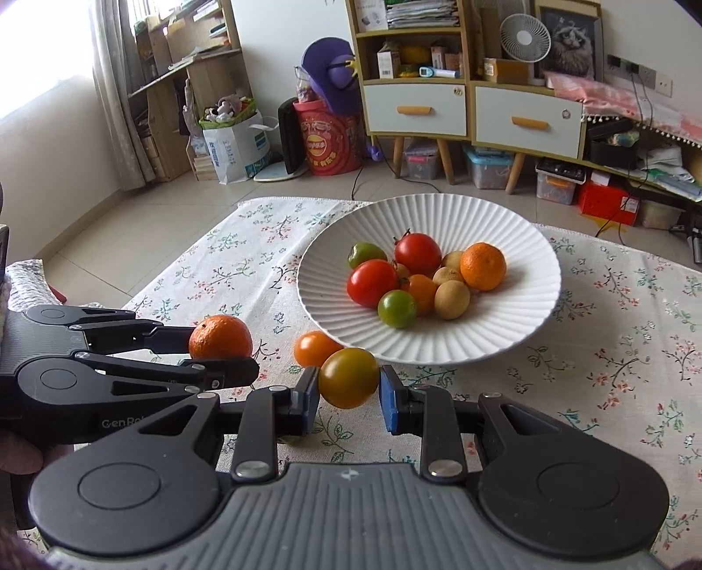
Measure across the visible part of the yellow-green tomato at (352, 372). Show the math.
Physical size ≈ 2.8 cm
Edge pixels: (326, 400), (371, 354)
Size in the image = √((371 − 326)² + (400 − 354)²) = 64 px
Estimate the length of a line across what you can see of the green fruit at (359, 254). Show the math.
Physical size ≈ 2.9 cm
Edge pixels: (348, 258), (381, 249)
Size in the image = √((381 − 348)² + (258 − 249)²) = 34 px
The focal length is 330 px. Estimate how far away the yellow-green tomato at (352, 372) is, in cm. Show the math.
Depth = focal length × physical size / size in the image = 330 × 2.8 / 64 = 14.4 cm
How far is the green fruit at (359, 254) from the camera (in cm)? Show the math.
Depth = focal length × physical size / size in the image = 330 × 2.9 / 34 = 28.1 cm
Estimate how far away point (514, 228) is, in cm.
26.7
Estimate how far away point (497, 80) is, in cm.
77.2
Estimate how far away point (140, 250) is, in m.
1.220
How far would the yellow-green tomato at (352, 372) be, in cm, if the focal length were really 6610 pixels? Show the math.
Depth = focal length × physical size / size in the image = 6610 × 2.8 / 64 = 289.2 cm
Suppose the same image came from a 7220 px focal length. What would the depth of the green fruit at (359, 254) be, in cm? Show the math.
Depth = focal length × physical size / size in the image = 7220 × 2.9 / 34 = 615.8 cm
